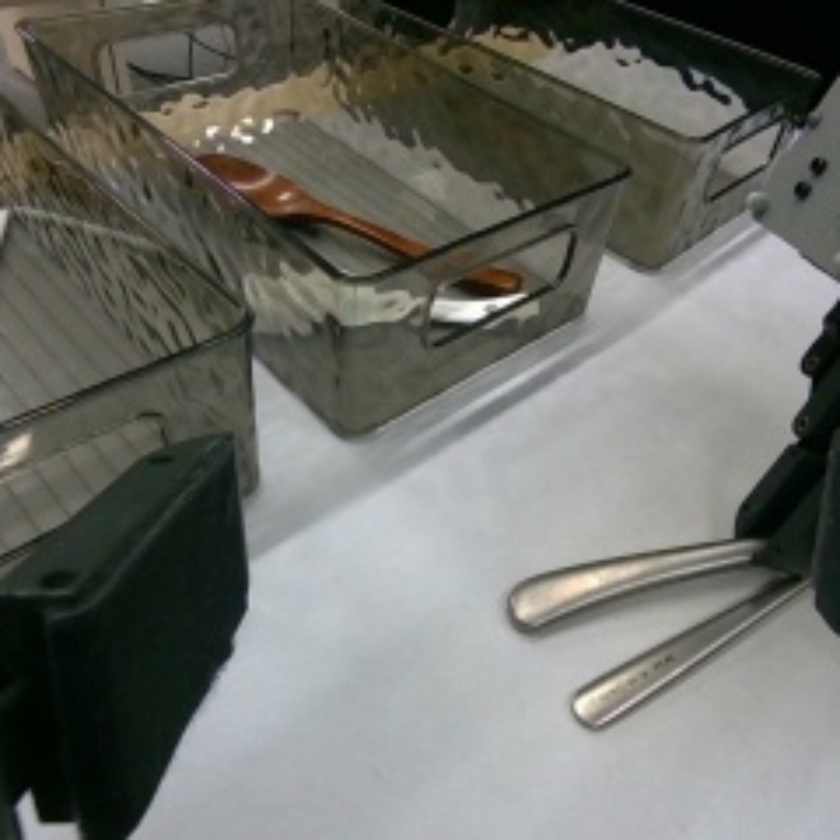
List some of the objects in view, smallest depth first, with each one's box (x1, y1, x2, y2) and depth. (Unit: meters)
- silver metal utensil: [570, 578, 812, 728], 0.238 m
- silver metal utensil: [508, 539, 766, 634], 0.253 m
- brown wooden spoon: [200, 154, 522, 294], 0.380 m
- clear gray plastic bin: [21, 0, 626, 434], 0.386 m
- clear gray plastic bin: [340, 0, 819, 270], 0.496 m

